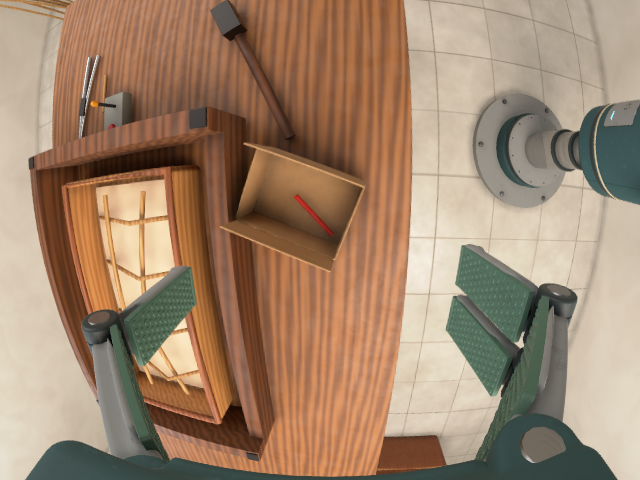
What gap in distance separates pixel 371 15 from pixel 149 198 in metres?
0.706

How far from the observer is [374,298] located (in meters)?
0.692

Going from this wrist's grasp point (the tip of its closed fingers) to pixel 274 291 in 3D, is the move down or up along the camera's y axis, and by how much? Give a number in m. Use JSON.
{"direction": "down", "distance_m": 0.099}

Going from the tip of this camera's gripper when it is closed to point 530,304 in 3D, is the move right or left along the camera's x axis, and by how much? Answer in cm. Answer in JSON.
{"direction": "right", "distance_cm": 8.7}

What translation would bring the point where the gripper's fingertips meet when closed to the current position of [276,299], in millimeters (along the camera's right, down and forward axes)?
(-113, 120, 557)

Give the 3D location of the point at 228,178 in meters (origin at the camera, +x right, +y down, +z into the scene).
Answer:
(-0.181, -0.122, 0.556)

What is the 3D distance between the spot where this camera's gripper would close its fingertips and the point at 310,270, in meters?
0.525

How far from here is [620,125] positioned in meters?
0.413

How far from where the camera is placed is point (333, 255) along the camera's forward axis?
0.592 metres

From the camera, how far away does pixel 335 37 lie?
546 millimetres

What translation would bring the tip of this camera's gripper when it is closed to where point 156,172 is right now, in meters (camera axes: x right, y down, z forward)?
(-0.341, -0.170, 0.361)

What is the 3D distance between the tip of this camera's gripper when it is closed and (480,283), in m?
0.090

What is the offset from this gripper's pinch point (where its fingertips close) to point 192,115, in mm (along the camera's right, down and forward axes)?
(-227, -249, 280)

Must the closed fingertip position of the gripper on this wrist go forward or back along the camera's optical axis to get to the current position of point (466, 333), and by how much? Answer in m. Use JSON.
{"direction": "back", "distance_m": 0.023}

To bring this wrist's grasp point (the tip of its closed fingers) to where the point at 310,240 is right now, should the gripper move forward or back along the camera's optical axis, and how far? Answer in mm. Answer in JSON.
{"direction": "forward", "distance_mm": 456}

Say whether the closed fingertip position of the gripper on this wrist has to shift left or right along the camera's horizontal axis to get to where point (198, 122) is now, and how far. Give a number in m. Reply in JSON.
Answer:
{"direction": "left", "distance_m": 0.214}

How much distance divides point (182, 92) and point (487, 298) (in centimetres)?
76.8

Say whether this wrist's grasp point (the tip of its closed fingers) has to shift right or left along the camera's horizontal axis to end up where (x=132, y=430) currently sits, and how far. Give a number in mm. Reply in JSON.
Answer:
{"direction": "left", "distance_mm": 52}

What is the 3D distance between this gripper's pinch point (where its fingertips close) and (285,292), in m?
0.564

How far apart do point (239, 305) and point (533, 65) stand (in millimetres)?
1678
